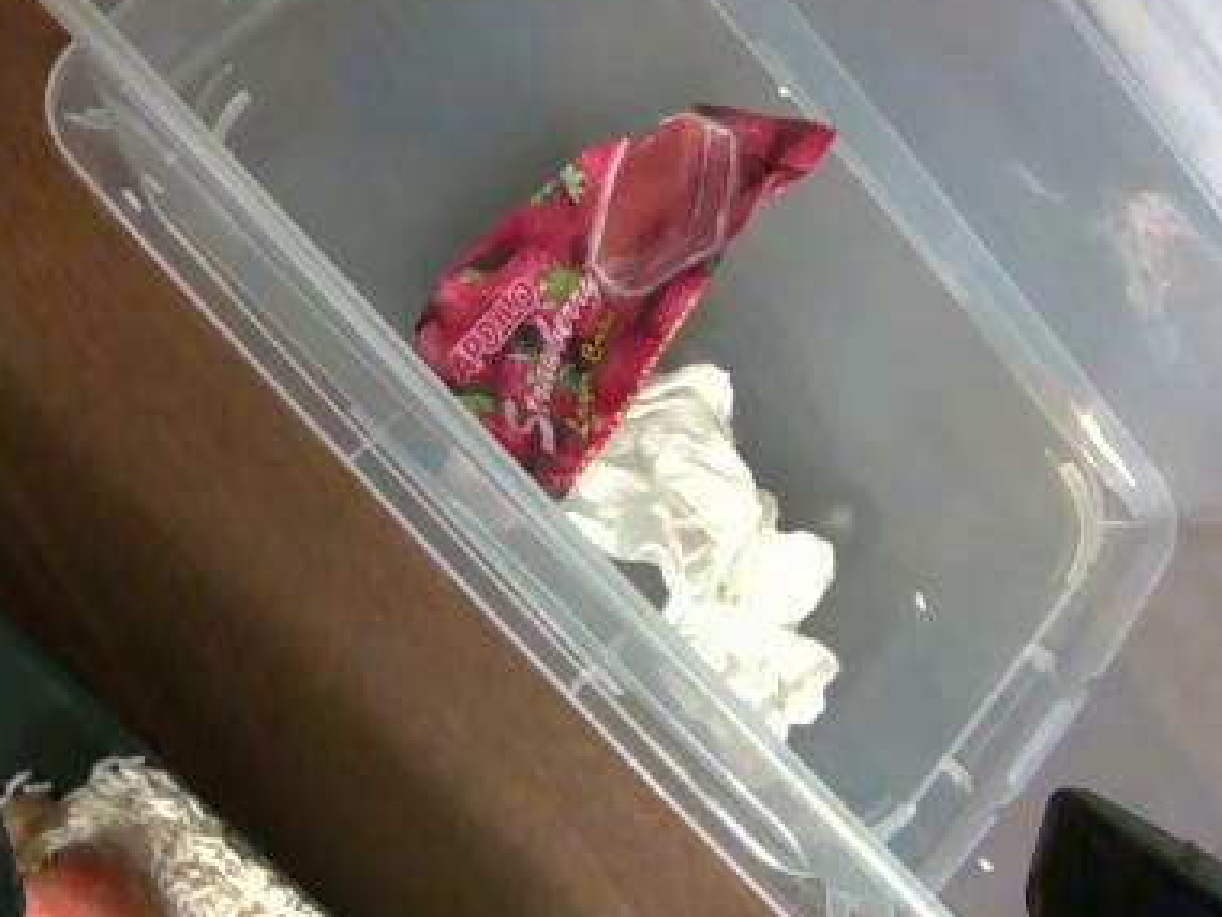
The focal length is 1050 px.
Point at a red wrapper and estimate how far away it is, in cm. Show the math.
Pixel: (564, 304)
Endpoints: (538, 194), (689, 309)
Apparent span = √((689 - 538)² + (309 - 194)²) = 190 px
Real span ≈ 5.0 cm
Depth = focal length × real span / apparent span = 1050 × 5.0 / 190 = 27.6 cm
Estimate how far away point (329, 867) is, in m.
0.26
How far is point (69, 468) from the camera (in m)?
0.25
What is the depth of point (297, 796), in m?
0.26
